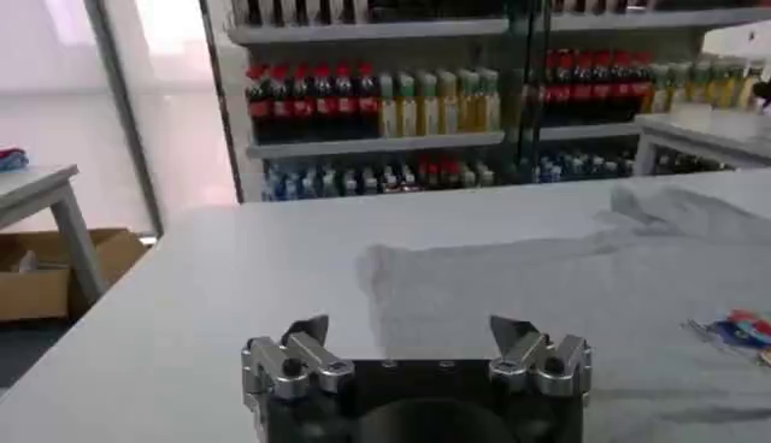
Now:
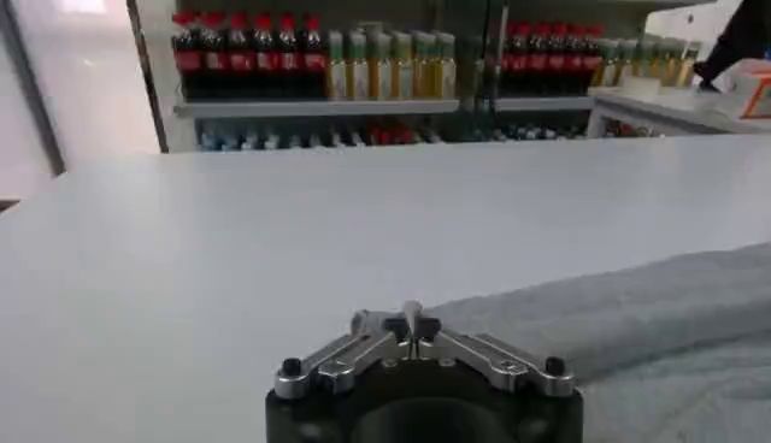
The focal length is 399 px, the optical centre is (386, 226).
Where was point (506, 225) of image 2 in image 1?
[524, 269]
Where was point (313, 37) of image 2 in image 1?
[366, 82]
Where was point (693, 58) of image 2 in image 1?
[756, 76]
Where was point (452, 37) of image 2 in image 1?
[495, 74]
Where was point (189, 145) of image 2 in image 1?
[258, 180]
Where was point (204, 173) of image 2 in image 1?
[277, 221]
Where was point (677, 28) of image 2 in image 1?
[738, 45]
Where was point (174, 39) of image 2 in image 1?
[247, 91]
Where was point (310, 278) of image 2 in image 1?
[361, 314]
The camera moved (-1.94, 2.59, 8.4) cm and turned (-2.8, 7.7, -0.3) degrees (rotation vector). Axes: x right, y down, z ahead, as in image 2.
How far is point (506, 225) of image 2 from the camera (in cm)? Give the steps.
Match in image 1: (524, 269)
Lens distortion: small
Without the rotation = (524, 269) rotated by (2.8, -7.7, 0.3) degrees = (466, 249)
Disparity in x = 466 - 506 = -40 px
Pixels from centre = 466 - 386 = 80 px
Depth = (focal length × move right - pixels from centre × move ahead) / disparity = (399 × (-1.94) - 80 × 8.4) / (-40) = (-774.06 - 672) / (-40) = -1446.06 / (-40) = 36.2 cm
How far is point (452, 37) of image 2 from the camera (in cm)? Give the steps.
Match in image 1: (495, 74)
Lens distortion: small
Without the rotation = (495, 74) rotated by (2.8, -7.7, 0.3) degrees = (441, 56)
Disparity in y = 56 - 37 = 19 px
Pixels from centre = 56 - 226 = -170 px
Depth = (focal length × move down - pixels from centre × move ahead) / disparity = (399 × 2.59 - (-170) × 8.4) / 19 = (1033.41 - (-1428)) / 19 = 2461.41 / 19 = 129.5 cm
